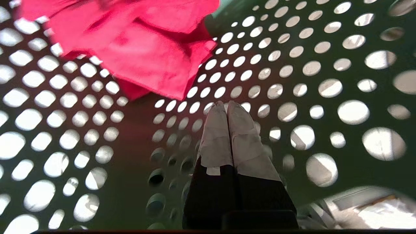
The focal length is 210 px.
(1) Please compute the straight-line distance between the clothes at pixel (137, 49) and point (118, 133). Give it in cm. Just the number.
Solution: 11.3
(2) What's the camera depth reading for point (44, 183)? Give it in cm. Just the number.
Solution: 20.1
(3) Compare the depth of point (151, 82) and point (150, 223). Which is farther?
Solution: point (151, 82)
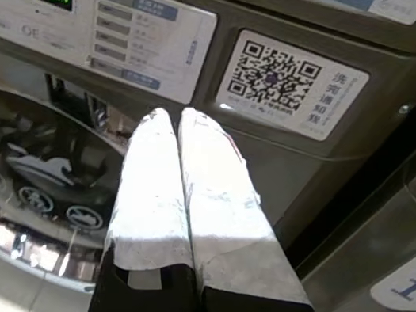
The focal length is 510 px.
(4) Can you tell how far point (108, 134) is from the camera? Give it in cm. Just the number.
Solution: 55.4
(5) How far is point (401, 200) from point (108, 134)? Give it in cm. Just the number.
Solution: 29.2
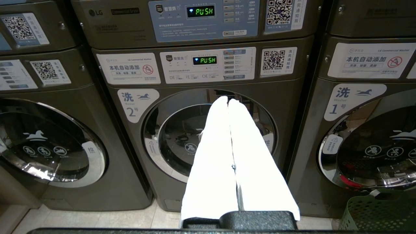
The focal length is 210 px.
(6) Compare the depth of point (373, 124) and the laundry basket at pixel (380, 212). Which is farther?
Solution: laundry basket at pixel (380, 212)
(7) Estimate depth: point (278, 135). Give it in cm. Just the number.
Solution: 84.2
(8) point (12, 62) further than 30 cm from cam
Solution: Yes.
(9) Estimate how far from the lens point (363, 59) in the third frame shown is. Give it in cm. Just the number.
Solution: 59.3
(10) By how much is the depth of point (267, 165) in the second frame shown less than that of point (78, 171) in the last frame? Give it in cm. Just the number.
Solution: 51.0
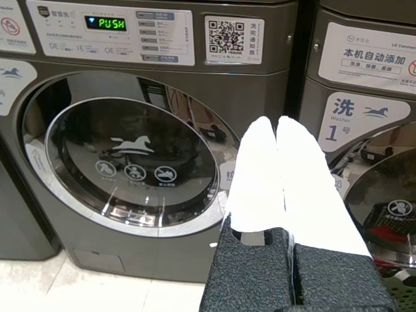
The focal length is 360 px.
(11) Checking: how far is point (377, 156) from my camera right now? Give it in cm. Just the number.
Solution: 71.7
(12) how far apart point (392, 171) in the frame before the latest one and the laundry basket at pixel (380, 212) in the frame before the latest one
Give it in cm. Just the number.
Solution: 26.4
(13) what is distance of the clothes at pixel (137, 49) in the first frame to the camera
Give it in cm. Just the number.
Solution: 26.7
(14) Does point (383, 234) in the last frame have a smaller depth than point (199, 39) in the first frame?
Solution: No.
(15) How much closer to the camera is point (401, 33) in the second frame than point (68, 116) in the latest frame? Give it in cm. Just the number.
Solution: 46.7
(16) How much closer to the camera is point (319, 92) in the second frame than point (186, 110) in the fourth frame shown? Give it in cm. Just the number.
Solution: 33.7
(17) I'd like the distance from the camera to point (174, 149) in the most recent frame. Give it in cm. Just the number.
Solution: 85.4
